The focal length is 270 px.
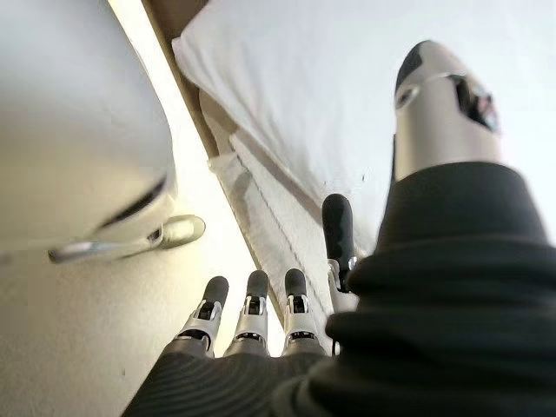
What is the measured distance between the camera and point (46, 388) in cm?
39.7

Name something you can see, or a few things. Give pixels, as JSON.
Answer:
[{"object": "duvet", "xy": [347, 96]}]

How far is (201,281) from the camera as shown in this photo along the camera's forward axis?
0.485 m

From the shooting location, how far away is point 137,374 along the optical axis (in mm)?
433

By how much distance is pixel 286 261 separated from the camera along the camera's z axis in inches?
12.49
